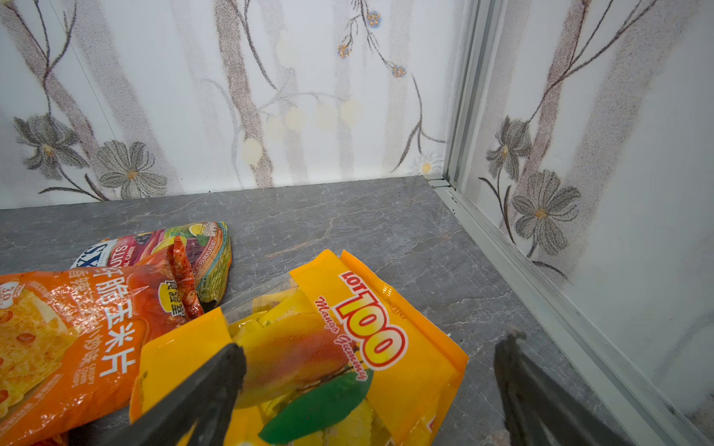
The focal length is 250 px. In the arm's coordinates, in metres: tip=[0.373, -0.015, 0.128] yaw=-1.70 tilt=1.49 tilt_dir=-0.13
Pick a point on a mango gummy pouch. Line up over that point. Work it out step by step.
Mango gummy pouch: at (355, 370)
Going straight down, the gripper lands at: (367, 435)
Gap right in the picture ~ -0.007 m
Gap up in the picture ~ 0.027 m
Picture right, in the arm's axes = (cos(yaw), sin(yaw)) = (cos(-1.70), sin(-1.70)) = (-0.129, -0.992)
Picture up, in the arm's axes = (-sin(yaw), cos(yaw)) = (0.992, -0.129)
Move = gap right * picture right + gap up * picture up = -0.007 * (-0.129, -0.992) + 0.027 * (0.992, -0.129) = (0.028, 0.003) m
Target = tip + move = (0.373, -0.015) + (0.028, 0.003) = (0.401, -0.012) m
Distance to move = sqrt(0.028**2 + 0.003**2) = 0.028 m
Lined up already (within 0.02 m)? 0.028 >= 0.02, so no
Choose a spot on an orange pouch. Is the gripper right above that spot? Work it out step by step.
Orange pouch: at (80, 318)
Going straight down, the gripper lands at: (367, 435)
Gap right in the picture ~ -0.201 m
Gap up in the picture ~ 0.064 m
Picture right, in the arm's axes = (cos(yaw), sin(yaw)) = (cos(-1.70), sin(-1.70)) = (-0.129, -0.992)
Picture up, in the arm's axes = (-sin(yaw), cos(yaw)) = (0.992, -0.129)
Move = gap right * picture right + gap up * picture up = -0.201 * (-0.129, -0.992) + 0.064 * (0.992, -0.129) = (0.089, 0.191) m
Target = tip + move = (0.373, -0.015) + (0.089, 0.191) = (0.462, 0.176) m
Distance to move = sqrt(0.089**2 + 0.191**2) = 0.211 m
Lined up (within 0.02 m)? 0.211 >= 0.02, so no
